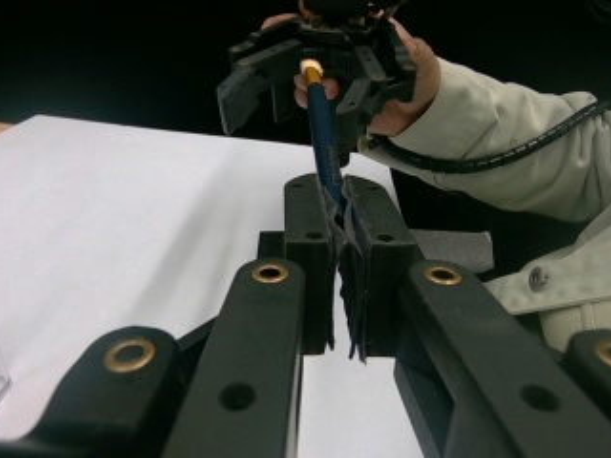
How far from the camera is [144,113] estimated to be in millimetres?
1069

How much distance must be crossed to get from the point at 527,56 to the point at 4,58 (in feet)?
4.543

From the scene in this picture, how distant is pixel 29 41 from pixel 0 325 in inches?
43.26

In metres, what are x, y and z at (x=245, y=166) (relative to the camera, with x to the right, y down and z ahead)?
(-0.074, -0.077, 0.513)

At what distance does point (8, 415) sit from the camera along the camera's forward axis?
0.211 metres

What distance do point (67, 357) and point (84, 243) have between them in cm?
12.6

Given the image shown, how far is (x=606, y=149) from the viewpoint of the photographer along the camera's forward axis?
38.9 centimetres

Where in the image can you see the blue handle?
(323, 134)

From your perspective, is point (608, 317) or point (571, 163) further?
point (571, 163)

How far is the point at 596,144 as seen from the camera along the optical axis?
0.393 metres

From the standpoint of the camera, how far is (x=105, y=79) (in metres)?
1.053

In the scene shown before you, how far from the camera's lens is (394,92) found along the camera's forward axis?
242 millimetres

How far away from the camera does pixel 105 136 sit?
55.4 centimetres

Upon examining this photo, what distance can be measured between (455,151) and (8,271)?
379 mm

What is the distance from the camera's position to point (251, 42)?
270 mm

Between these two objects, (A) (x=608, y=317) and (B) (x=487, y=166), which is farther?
(B) (x=487, y=166)

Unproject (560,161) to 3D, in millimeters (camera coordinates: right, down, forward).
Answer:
(241, -64, 392)

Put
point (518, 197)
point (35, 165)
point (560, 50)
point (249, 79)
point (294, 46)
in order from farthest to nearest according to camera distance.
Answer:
point (560, 50), point (35, 165), point (518, 197), point (294, 46), point (249, 79)
